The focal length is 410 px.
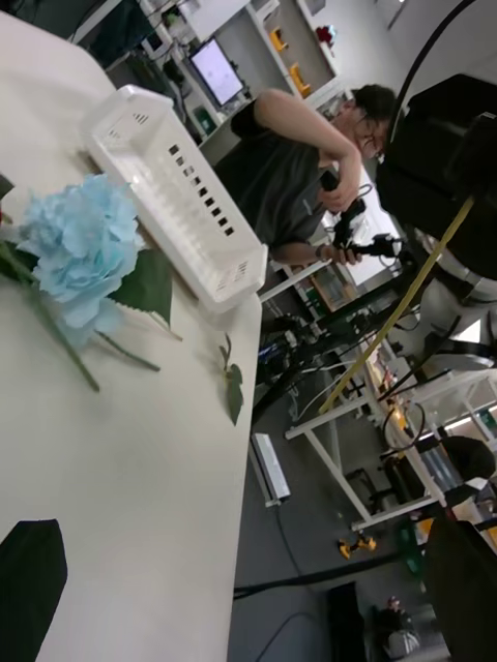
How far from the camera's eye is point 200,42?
2.624 metres

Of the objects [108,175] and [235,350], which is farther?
[235,350]

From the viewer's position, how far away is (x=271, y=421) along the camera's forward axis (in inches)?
110.18

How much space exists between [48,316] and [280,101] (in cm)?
100.0

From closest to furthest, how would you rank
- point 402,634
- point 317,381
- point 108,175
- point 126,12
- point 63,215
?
point 63,215, point 108,175, point 402,634, point 126,12, point 317,381

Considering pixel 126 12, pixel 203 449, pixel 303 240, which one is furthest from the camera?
pixel 126 12

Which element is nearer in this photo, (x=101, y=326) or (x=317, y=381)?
(x=101, y=326)

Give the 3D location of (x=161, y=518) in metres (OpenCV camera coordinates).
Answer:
(-0.080, 0.176, 0.377)

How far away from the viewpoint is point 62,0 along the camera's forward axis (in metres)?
2.457

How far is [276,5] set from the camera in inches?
180.08

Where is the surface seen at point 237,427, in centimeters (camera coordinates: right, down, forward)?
(-1.3, 14.4, 60.7)

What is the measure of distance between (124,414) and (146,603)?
165mm

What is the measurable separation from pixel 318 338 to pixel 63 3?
110.85 inches

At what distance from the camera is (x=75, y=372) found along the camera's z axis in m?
0.375

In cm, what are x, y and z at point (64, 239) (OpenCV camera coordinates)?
(-15.9, -8.1, 35.4)

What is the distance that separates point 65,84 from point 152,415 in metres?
0.604

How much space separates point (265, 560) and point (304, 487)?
33.30 inches

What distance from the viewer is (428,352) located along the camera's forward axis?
530mm

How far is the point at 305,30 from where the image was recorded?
4.688 m

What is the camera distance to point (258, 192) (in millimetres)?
1417

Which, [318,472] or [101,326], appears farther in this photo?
[318,472]

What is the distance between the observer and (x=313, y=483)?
9.473 feet

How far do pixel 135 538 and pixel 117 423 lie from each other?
10.4cm
